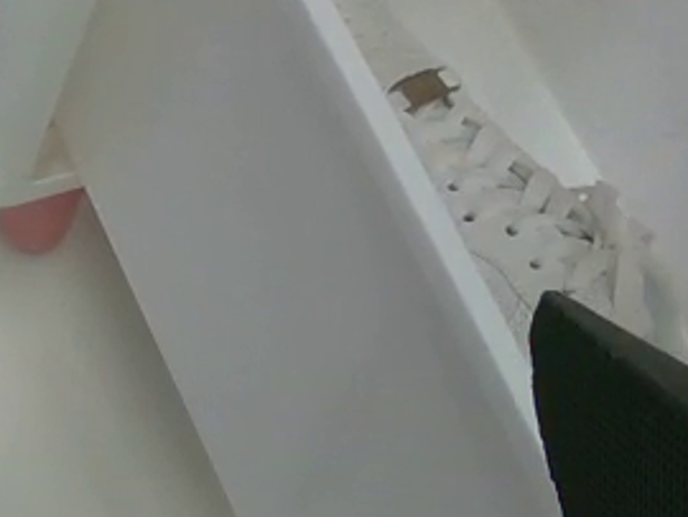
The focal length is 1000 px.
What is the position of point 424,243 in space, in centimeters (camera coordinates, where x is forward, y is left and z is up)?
(20.7, -1.6, 0.3)

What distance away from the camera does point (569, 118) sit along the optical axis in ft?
1.647

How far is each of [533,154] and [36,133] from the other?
255 mm

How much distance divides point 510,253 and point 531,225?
12 mm

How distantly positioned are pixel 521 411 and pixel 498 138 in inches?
6.44

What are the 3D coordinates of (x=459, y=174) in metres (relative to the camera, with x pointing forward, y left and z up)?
(0.332, -0.037, 0.028)

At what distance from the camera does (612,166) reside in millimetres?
496

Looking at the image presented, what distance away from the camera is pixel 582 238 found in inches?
12.49

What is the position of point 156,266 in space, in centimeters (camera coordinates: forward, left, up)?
(30.7, 5.8, -0.2)

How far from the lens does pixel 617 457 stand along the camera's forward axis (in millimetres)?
111

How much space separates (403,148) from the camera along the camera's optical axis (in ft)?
0.686

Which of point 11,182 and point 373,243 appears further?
point 11,182

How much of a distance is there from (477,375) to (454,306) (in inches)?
0.57

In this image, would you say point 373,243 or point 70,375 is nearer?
point 373,243

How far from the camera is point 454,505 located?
0.737 feet

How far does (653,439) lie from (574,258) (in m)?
0.215

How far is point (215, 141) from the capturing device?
25.8cm

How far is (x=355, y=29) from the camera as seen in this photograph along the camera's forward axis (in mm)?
354

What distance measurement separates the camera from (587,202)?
33.0 centimetres

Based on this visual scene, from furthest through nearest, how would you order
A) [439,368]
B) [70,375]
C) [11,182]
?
[70,375] → [11,182] → [439,368]

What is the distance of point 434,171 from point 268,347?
97 millimetres

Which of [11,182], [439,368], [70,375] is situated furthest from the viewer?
[70,375]
